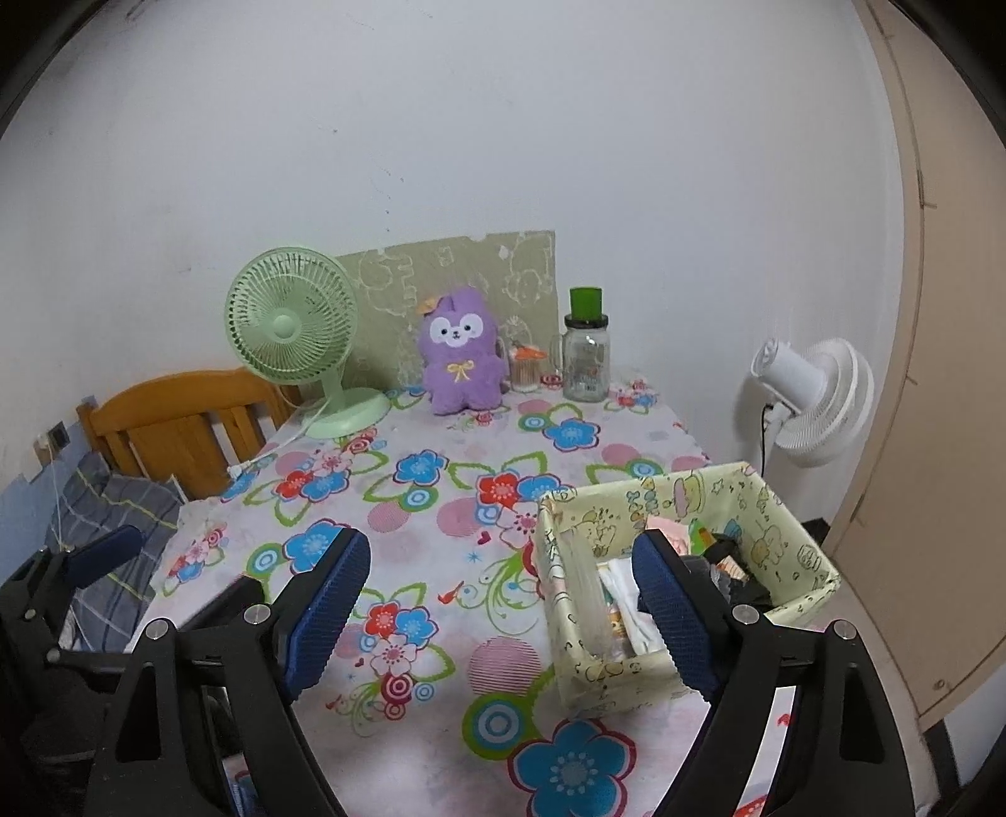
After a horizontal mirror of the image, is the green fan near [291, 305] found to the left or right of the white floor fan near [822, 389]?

Right.

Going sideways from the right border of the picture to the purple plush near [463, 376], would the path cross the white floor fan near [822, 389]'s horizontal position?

Yes.

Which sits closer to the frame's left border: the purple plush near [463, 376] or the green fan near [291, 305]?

The green fan.

